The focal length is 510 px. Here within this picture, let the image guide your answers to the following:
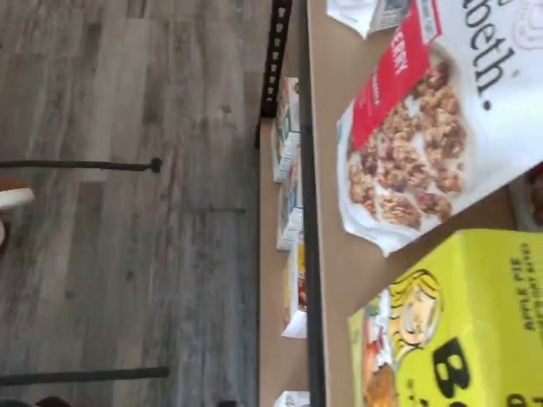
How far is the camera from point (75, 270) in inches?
41.80

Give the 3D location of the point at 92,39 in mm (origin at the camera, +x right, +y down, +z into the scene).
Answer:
(-483, -448, 1332)

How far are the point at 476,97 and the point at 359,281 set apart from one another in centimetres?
15.5

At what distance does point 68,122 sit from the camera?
3.986 feet

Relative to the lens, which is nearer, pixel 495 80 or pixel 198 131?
pixel 495 80

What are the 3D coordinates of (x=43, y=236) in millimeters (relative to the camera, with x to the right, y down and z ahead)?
(-497, 49, 1088)

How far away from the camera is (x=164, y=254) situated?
1.093m

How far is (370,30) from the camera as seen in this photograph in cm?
44.1

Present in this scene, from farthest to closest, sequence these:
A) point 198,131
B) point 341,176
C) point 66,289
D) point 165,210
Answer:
point 198,131, point 165,210, point 66,289, point 341,176

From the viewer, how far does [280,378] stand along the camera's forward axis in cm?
93.9

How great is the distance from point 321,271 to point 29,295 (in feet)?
2.840

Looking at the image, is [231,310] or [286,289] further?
[231,310]

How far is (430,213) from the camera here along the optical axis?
0.298 m

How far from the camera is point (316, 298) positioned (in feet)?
1.216

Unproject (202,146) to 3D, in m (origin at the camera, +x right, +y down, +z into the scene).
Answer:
(-0.183, -0.159, 1.220)

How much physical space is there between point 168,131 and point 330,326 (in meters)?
0.980

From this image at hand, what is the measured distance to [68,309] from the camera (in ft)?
3.366

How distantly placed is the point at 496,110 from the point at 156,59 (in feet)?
3.997

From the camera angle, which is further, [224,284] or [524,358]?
[224,284]

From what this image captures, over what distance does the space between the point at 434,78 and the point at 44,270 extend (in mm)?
987

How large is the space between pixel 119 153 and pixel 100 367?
18.90 inches

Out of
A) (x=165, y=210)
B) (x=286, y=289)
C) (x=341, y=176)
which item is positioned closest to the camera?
(x=341, y=176)

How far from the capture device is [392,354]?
25.5cm
